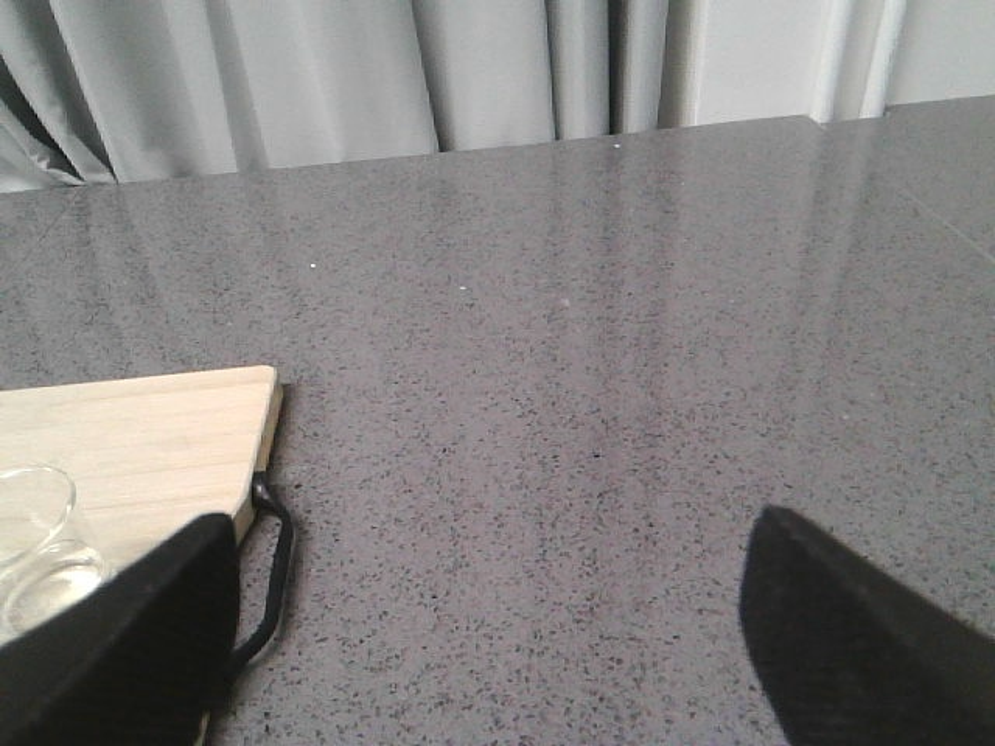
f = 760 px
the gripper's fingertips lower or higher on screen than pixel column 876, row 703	higher
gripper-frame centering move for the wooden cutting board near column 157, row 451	left: 167 mm, then down: 105 mm
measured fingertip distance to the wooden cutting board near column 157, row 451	311 mm
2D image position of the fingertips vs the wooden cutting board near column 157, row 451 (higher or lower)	lower
